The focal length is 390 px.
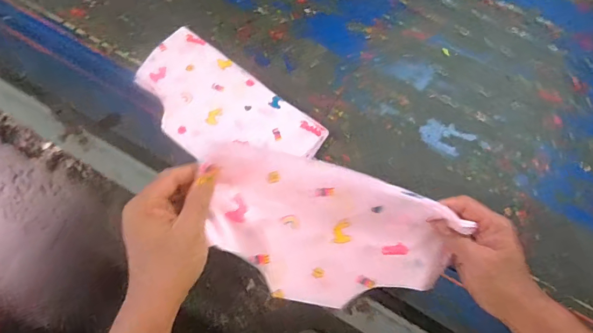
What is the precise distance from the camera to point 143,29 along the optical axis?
70.8 centimetres

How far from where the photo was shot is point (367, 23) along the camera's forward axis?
711mm

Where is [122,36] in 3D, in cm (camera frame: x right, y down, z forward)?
(-31.3, -23.4, 70.3)

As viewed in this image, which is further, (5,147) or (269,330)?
(5,147)

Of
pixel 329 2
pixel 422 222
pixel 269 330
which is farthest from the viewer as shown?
pixel 269 330

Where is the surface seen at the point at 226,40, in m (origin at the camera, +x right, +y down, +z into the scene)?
(-0.126, -0.226, 0.697)

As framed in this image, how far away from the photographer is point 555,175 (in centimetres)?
61.5

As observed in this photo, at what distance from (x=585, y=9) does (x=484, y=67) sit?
246mm

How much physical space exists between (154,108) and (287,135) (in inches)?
9.37

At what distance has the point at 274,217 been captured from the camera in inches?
16.98

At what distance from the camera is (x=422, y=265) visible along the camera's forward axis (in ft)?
1.453

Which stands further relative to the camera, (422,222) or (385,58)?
(385,58)

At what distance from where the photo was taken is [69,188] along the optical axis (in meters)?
1.543

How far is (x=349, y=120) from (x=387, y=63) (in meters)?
0.133

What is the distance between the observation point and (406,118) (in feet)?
2.148

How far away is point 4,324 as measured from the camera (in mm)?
1394

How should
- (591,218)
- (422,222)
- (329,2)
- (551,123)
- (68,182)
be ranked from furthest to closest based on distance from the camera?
(68,182) > (329,2) > (551,123) > (591,218) > (422,222)

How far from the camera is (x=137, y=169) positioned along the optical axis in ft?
2.019

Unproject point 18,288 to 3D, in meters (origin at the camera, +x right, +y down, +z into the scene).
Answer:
(-1.028, 0.452, 1.439)

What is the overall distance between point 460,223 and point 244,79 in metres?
0.393

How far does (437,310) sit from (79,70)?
700 millimetres

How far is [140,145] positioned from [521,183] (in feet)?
2.021

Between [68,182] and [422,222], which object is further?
[68,182]
